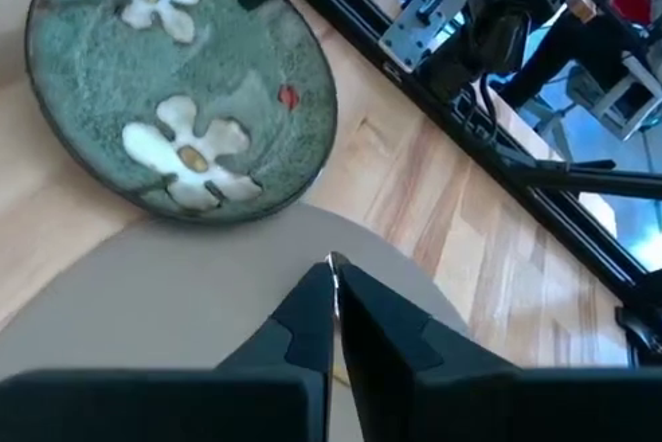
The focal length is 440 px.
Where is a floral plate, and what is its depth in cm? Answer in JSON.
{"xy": [183, 81], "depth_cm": 31.7}
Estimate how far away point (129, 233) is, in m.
0.261
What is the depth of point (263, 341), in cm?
6.6
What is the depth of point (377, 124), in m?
0.443
